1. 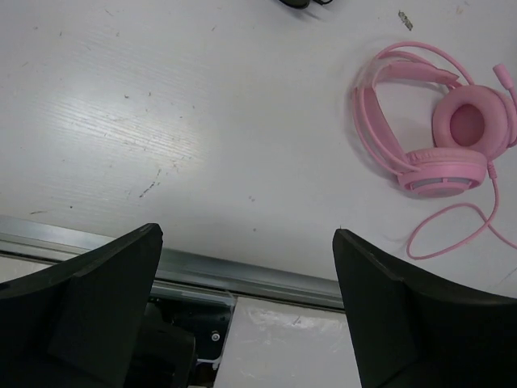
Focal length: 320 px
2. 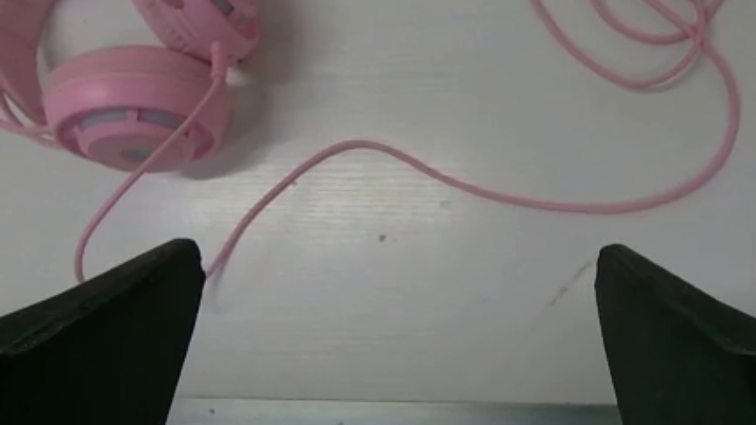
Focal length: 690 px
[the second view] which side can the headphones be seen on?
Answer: Left.
